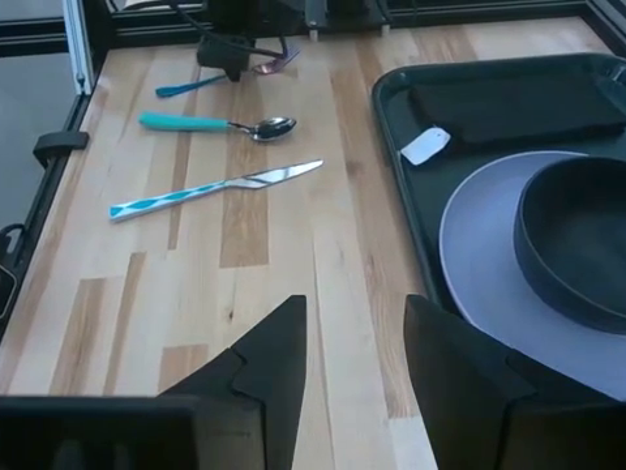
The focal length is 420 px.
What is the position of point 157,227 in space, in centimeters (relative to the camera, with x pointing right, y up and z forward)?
(-15.7, 0.7, 42.8)

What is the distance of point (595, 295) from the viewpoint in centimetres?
34.7

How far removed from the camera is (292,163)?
0.477m

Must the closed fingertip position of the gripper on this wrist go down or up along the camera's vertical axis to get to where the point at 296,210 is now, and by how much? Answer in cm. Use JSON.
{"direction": "up", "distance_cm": 4.4}

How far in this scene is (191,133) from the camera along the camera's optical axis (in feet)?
1.686

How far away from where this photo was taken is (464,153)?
0.476m

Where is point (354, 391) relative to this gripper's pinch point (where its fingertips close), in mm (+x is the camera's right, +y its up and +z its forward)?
(21, -102, 220)

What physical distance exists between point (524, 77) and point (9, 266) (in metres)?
0.627

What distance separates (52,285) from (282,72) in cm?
38.8

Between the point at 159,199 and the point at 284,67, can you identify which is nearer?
the point at 159,199

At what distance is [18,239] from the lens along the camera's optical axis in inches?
16.58

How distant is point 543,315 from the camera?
357 mm

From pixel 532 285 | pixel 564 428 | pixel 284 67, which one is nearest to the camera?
pixel 564 428

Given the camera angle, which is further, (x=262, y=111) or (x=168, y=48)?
(x=168, y=48)

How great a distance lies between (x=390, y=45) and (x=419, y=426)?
52.4 cm

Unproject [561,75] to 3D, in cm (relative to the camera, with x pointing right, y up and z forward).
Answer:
(32.6, 21.0, 55.0)

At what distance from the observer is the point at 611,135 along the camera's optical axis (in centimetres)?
49.2

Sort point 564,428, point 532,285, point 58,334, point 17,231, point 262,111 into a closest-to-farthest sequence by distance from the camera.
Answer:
point 564,428
point 532,285
point 58,334
point 17,231
point 262,111

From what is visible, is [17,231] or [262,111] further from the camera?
[262,111]

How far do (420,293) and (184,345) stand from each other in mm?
209

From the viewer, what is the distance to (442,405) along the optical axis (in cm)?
8.1

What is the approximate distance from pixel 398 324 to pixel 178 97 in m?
0.410

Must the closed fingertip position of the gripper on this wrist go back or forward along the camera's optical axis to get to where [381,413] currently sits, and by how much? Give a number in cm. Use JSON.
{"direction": "forward", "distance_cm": 21.0}

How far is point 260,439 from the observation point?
5.6 centimetres

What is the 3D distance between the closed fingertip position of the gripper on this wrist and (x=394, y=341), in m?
0.259

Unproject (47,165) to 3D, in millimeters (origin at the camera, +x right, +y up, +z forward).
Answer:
(-313, 82, 497)

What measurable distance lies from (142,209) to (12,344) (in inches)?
6.43
